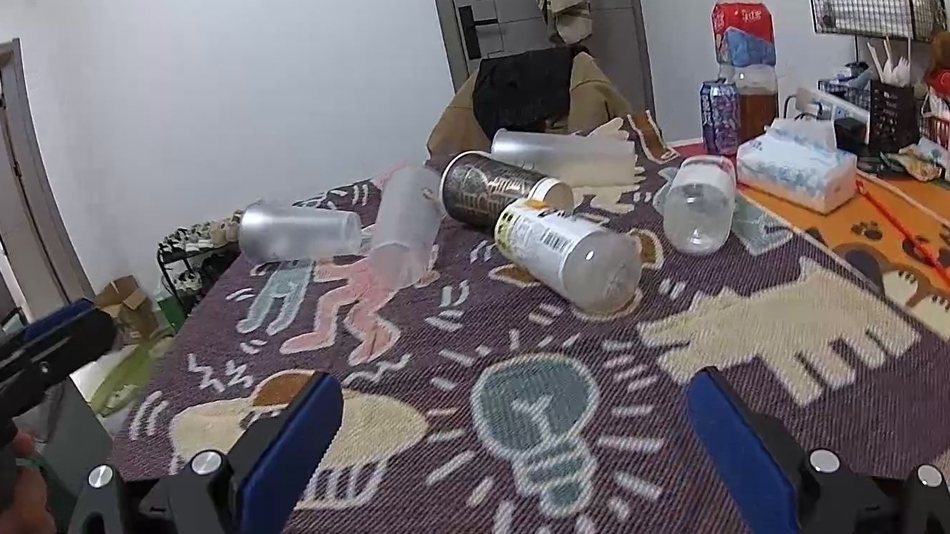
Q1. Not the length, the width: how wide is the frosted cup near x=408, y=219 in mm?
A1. 67mm

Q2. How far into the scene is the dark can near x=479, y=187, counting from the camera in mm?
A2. 467mm

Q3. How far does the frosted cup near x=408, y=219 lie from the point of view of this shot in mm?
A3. 437mm

